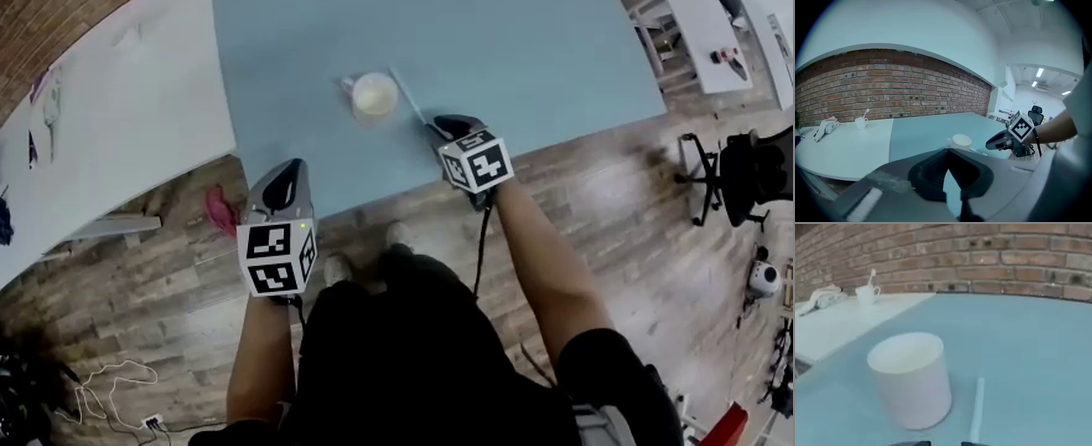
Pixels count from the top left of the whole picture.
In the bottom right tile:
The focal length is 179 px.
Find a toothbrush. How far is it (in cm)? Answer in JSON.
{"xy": [976, 424], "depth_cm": 19.3}
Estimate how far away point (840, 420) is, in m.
0.208
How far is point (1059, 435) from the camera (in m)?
0.164
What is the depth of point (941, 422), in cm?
19.9
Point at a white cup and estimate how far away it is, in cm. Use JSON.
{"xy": [910, 378], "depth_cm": 16.1}
